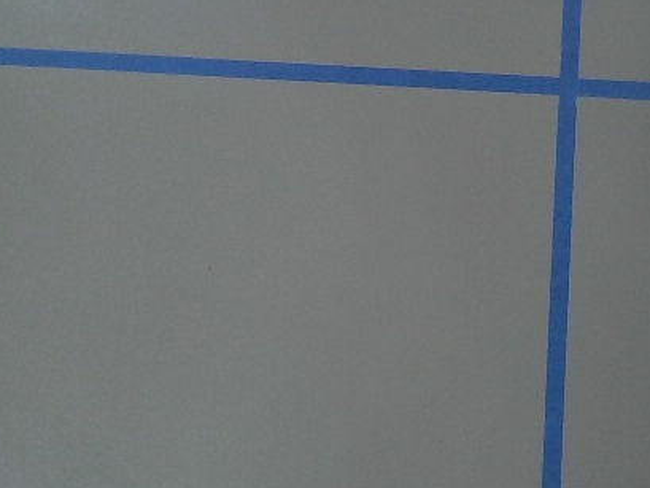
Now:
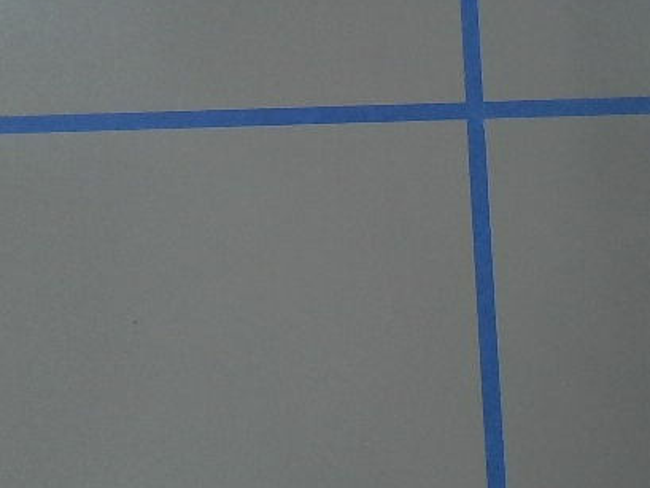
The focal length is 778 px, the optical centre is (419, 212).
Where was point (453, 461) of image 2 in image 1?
[512, 439]
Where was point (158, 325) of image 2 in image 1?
[232, 273]
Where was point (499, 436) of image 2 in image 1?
[561, 419]
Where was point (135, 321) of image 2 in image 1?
[211, 267]
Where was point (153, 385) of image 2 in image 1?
[223, 331]
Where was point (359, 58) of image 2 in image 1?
[455, 23]
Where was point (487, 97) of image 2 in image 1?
[582, 74]
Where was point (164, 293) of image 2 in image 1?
[241, 242]
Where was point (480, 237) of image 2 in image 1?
[561, 217]
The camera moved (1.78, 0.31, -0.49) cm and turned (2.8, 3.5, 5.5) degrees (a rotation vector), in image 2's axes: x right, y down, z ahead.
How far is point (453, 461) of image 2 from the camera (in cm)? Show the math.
Match in image 1: (512, 439)
Lens distortion: small
Without the rotation = (512, 439) rotated by (-2.8, -3.5, -5.5) degrees = (489, 471)
Parallax in x = 489 − 453 = 36 px
Pixels from centre = 489 − 419 = 70 px
Depth = (focal length × move right − pixels from centre × move ahead) / parallax = (778 × 1.78 − 70 × (-0.49)) / 36 = (1384.84 − (-34.3)) / 36 = 1419.14 / 36 = 39.4 cm
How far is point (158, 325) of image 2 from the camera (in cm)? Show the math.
Match in image 1: (232, 273)
Lens distortion: small
Without the rotation = (232, 273) rotated by (-2.8, -3.5, -5.5) degrees = (189, 333)
Parallax in x = 189 − 158 = 31 px
Pixels from centre = 189 − 419 = -230 px
Depth = (focal length × move right − pixels from centre × move ahead) / parallax = (778 × 1.78 − (-230) × (-0.49)) / 31 = (1384.84 − 112.7) / 31 = 1272.14 / 31 = 41.0 cm
